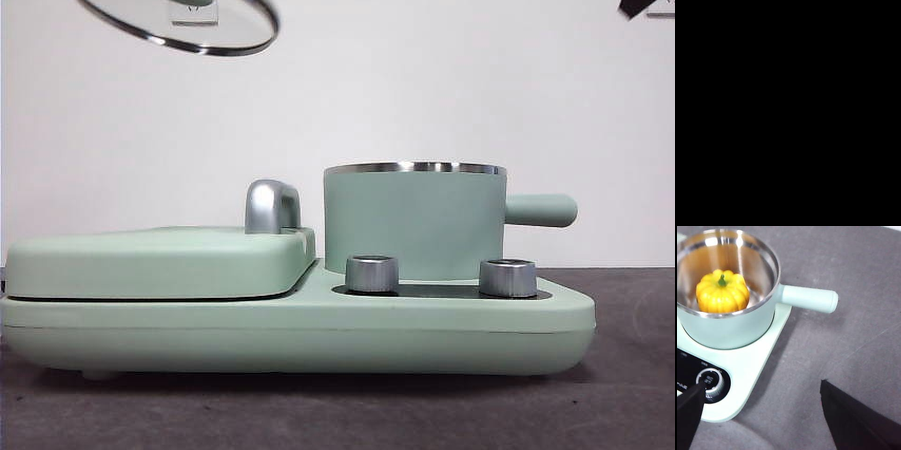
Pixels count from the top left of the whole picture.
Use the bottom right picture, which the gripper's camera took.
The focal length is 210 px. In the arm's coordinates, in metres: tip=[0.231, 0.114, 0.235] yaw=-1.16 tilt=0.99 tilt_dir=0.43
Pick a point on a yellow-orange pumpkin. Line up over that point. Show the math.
Yellow-orange pumpkin: at (722, 291)
Spot straight below the gripper: (765, 445)
Gap right in the picture: about -0.061 m
Gap up in the picture: about 0.180 m
Picture right, in the arm's axes = (cos(yaw), sin(yaw)) = (cos(-1.16), sin(-1.16)) = (0.399, -0.917)
Picture up, in the arm's axes = (-sin(yaw), cos(yaw)) = (0.917, 0.399)
Move = gap right * picture right + gap up * picture up = -0.061 * (0.399, -0.917) + 0.180 * (0.917, 0.399) = (0.141, 0.128) m
Target = tip + move = (0.231, 0.114) + (0.141, 0.128) = (0.372, 0.242) m
Length of the move = sqrt(0.141^2 + 0.128^2) = 0.190 m
Lined up before the move (within 0.02 m)? 0.190 >= 0.02, so no
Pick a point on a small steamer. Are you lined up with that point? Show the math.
Small steamer: at (728, 326)
Spot straight below the gripper: (765, 445)
Gap right in the picture: about -0.045 m
Gap up in the picture: about 0.115 m
Picture right, in the arm's axes = (cos(yaw), sin(yaw)) = (cos(-1.16), sin(-1.16)) = (0.399, -0.917)
Picture up, in the arm's axes = (-sin(yaw), cos(yaw)) = (0.917, 0.399)
Move = gap right * picture right + gap up * picture up = -0.045 * (0.399, -0.917) + 0.115 * (0.917, 0.399) = (0.088, 0.087) m
Target = tip + move = (0.231, 0.114) + (0.088, 0.087) = (0.319, 0.201) m
Length of the move = sqrt(0.088^2 + 0.087^2) = 0.124 m
Lined up (within 0.02 m)? 0.124 >= 0.02, so no
